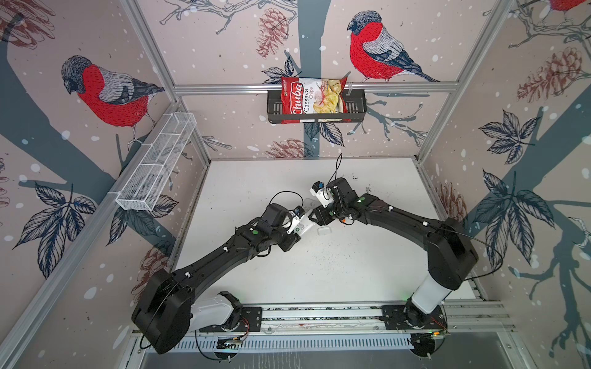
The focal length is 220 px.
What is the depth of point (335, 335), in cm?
72.0
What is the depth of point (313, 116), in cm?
90.9
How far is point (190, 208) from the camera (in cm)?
109.5
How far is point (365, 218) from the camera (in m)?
0.626
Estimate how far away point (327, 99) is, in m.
0.886
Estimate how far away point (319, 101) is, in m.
0.890
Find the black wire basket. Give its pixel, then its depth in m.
(356, 104), 0.960 m
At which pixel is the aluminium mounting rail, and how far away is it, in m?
(482, 316), 0.753 m
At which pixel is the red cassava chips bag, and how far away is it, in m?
(300, 96), 0.885 m
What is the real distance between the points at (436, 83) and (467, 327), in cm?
91.7
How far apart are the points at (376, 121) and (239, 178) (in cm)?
75.6
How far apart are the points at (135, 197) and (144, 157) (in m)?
0.137
